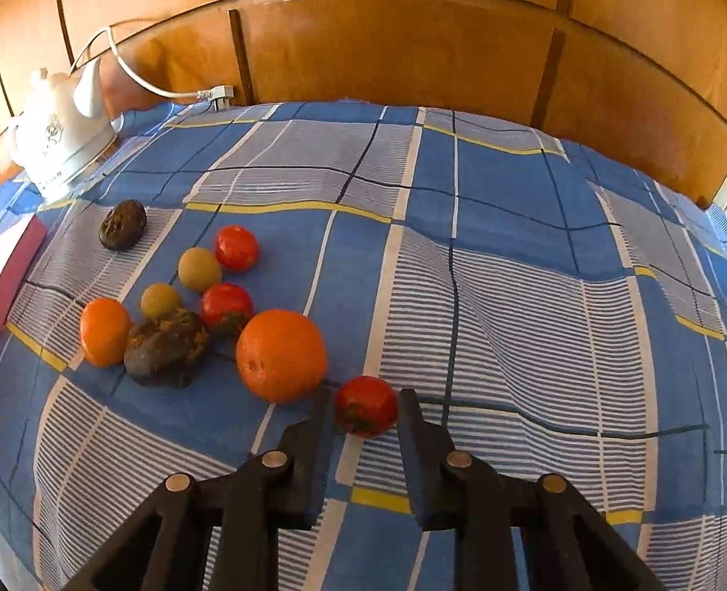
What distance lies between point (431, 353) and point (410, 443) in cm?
6.0

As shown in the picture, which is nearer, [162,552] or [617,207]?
[162,552]

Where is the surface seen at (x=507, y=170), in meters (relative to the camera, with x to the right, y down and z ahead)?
(0.126, -0.111, 0.246)

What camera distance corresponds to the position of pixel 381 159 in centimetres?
24.6

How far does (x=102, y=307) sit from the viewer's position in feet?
0.434

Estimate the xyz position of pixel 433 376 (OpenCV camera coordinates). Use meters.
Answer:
(0.031, 0.035, 0.134)

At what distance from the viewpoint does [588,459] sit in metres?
0.111

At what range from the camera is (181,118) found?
0.343 m

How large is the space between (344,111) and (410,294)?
25.3 centimetres

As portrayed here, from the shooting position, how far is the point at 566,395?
0.440 feet

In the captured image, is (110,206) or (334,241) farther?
(110,206)

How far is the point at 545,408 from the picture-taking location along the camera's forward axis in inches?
5.13

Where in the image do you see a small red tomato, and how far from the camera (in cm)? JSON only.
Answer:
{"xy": [365, 407], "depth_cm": 11.1}

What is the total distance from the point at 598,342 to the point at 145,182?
0.389 metres

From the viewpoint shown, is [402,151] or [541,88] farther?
[541,88]

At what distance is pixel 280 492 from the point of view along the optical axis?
6.4cm

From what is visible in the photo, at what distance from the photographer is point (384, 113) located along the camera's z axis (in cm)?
29.9

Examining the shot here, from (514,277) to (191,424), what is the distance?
0.193 meters
